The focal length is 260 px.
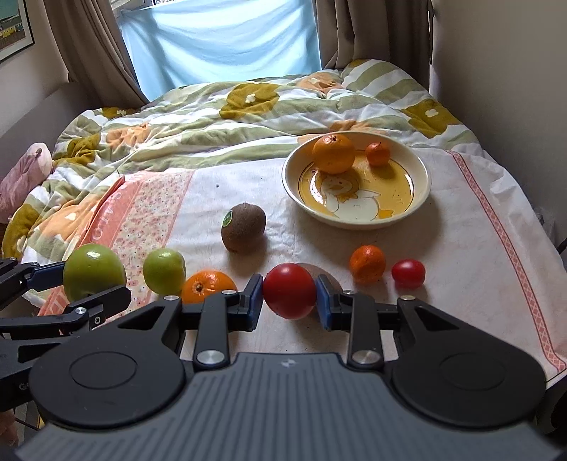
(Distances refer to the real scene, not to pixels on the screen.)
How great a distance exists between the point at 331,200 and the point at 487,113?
94.8cm

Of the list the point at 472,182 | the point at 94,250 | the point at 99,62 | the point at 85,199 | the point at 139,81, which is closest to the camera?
the point at 94,250

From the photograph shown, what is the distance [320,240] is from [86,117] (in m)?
1.428

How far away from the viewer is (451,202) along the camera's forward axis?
31.2 centimetres

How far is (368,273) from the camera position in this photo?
24.1 cm

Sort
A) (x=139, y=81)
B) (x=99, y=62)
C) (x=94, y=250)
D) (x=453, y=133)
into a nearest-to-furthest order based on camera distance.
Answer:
1. (x=94, y=250)
2. (x=453, y=133)
3. (x=99, y=62)
4. (x=139, y=81)

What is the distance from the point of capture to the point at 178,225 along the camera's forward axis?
1.158ft

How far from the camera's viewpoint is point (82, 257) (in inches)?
5.41

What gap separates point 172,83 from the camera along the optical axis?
4.578 feet

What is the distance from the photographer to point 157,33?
1148 millimetres

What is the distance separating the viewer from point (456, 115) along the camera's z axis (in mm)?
997

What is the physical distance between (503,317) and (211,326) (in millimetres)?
289

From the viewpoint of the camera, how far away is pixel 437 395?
0.127ft

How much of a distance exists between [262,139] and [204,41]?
38.89 inches

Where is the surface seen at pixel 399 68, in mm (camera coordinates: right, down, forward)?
(485, -642, 931)

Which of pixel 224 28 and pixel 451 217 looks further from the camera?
pixel 224 28

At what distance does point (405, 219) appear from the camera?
30.5 centimetres

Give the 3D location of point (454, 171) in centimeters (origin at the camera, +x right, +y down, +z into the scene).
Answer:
(26.3, -7.4, 35.1)

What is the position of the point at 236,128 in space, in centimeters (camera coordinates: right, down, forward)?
(-16.9, -30.5, 85.3)

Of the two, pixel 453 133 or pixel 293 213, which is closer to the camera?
pixel 293 213

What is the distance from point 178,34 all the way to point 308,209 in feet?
5.034

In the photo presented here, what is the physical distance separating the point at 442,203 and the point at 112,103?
1.761 m

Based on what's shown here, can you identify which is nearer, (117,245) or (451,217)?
(451,217)
